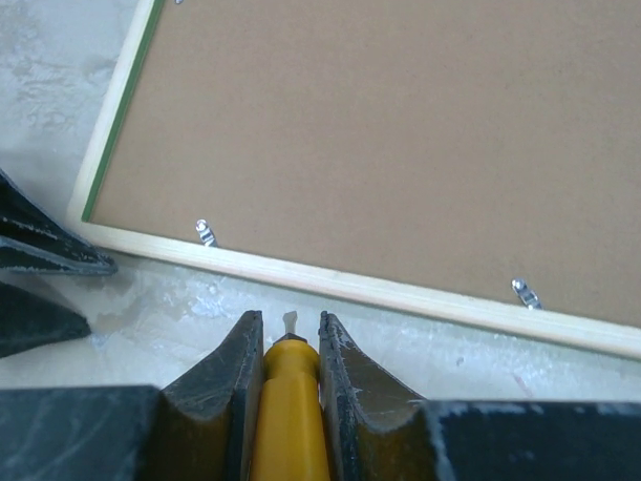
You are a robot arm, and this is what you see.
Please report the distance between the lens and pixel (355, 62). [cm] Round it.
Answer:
32 cm, roughly.
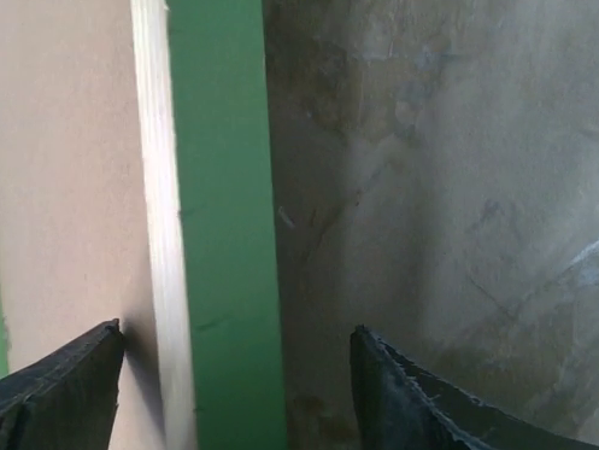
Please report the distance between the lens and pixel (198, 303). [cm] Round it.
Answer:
10 cm, roughly.
